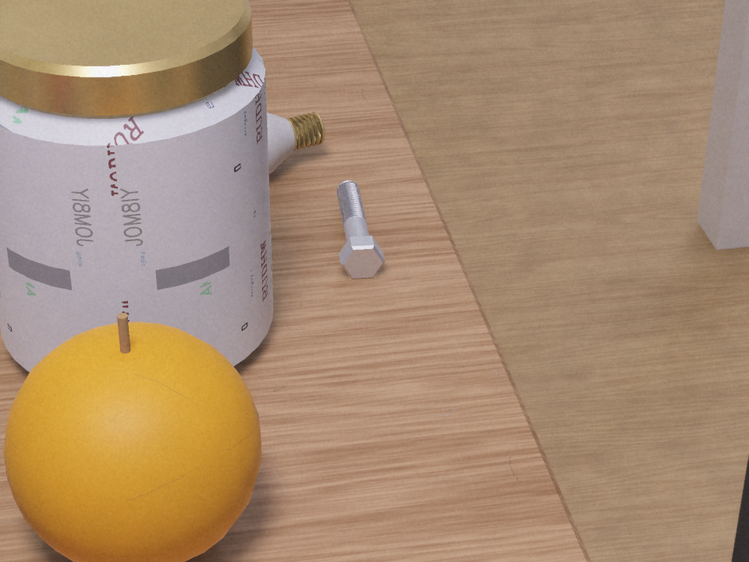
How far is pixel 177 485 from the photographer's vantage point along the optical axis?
394 millimetres

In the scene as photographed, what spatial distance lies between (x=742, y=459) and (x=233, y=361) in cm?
148.6

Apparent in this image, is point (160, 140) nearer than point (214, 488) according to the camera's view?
No

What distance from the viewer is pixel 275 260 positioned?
551mm

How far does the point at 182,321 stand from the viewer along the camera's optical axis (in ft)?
1.543

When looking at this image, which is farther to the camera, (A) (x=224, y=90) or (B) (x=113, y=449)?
(A) (x=224, y=90)

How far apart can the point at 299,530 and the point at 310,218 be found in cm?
15.8

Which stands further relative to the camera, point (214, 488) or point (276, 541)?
point (276, 541)

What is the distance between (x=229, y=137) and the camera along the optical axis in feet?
1.484

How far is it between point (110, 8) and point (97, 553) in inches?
5.92

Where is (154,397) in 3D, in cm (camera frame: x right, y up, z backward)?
(-5.2, -2.7, -39.6)

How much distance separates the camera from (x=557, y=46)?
9.190 ft

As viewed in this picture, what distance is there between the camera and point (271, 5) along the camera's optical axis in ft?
2.368

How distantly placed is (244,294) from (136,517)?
105 mm

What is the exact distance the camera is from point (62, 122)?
1.435ft

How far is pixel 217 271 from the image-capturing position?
0.469m

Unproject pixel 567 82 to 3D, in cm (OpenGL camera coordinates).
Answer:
(30.8, 31.7, -268.9)
